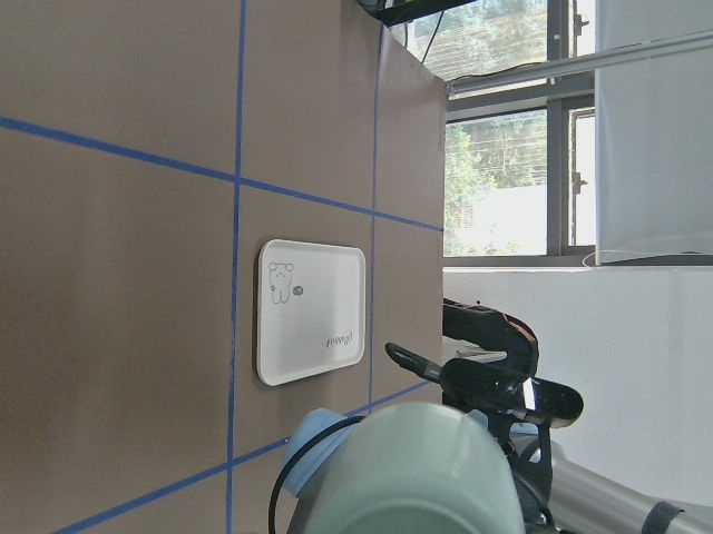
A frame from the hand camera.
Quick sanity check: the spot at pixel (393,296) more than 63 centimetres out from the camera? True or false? True
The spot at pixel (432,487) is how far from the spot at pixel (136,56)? 57.9 centimetres
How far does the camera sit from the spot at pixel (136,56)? 59.7 centimetres
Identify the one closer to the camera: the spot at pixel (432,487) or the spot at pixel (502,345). The spot at pixel (432,487)
